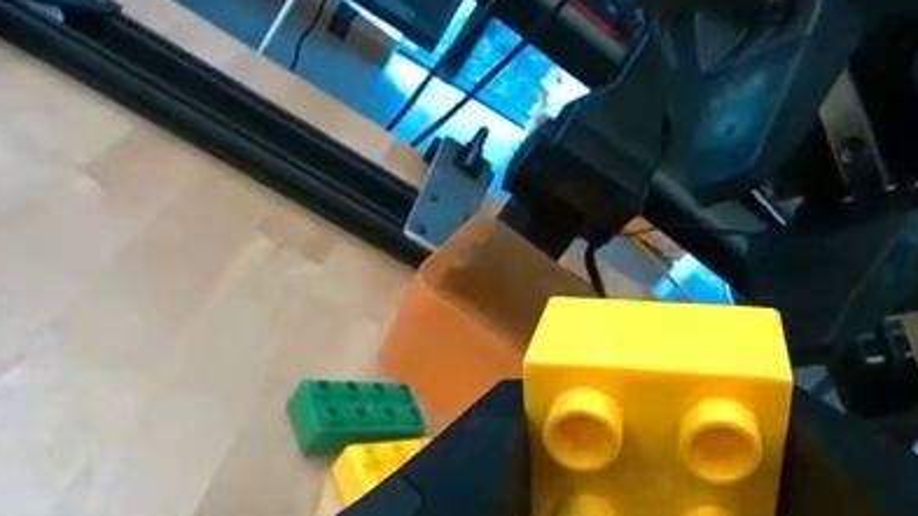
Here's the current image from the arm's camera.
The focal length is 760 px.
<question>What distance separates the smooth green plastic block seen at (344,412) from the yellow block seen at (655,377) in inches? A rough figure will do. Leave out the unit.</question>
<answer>12</answer>
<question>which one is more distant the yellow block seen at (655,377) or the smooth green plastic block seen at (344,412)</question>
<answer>smooth green plastic block</answer>
